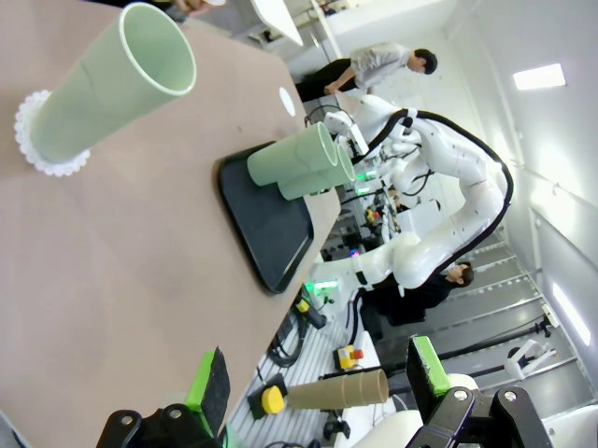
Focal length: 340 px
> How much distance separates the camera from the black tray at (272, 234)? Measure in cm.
67.3
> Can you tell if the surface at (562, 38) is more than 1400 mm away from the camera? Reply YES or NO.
YES
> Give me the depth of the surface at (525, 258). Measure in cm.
419.1
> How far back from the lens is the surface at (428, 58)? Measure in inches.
89.1
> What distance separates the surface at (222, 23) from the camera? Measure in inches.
112.2
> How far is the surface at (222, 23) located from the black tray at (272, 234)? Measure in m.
3.050
